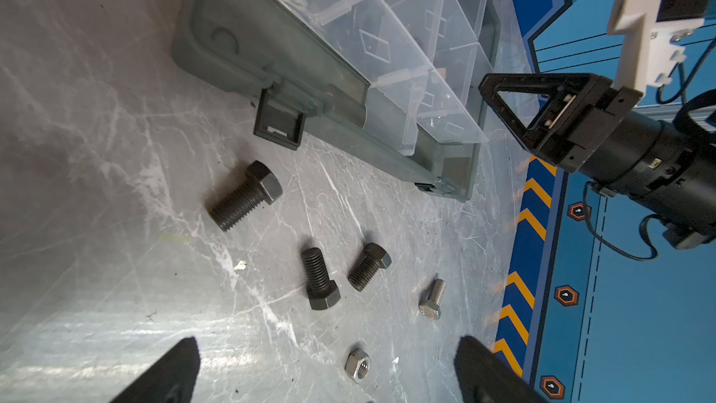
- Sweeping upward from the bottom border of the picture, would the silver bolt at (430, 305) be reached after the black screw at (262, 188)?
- No
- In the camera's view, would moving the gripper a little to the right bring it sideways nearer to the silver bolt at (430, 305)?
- Yes
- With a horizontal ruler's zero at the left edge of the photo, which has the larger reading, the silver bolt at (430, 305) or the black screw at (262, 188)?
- The silver bolt
